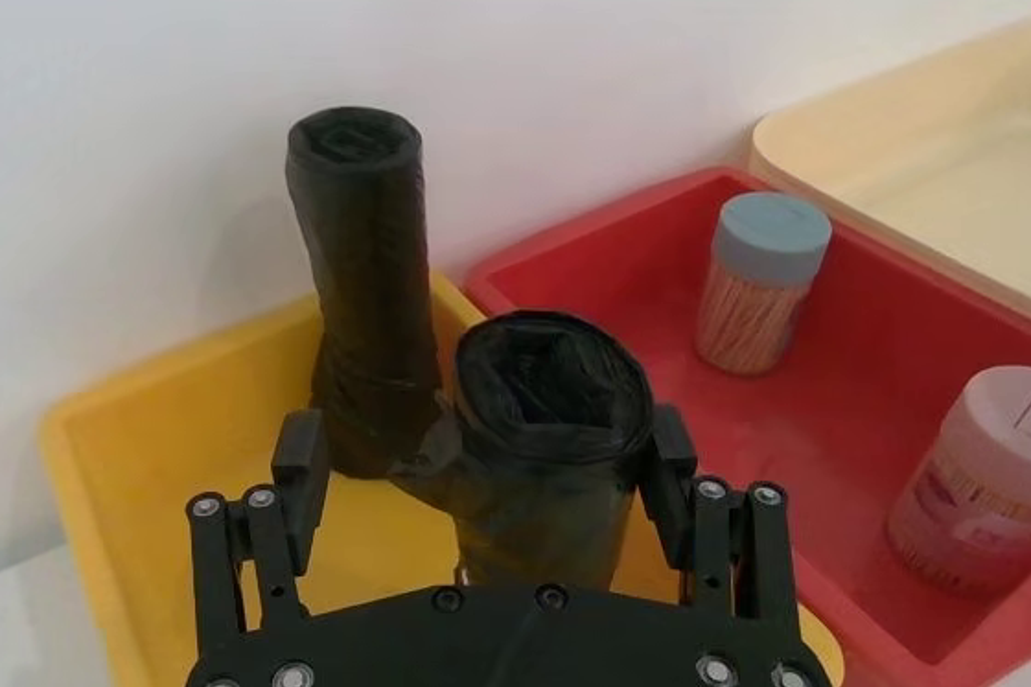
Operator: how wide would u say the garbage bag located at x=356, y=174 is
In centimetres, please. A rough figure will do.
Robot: 4 cm.
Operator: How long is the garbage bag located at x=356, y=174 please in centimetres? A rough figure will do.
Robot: 15 cm.
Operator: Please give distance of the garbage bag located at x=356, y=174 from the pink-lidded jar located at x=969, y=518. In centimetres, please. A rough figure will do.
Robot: 25 cm.
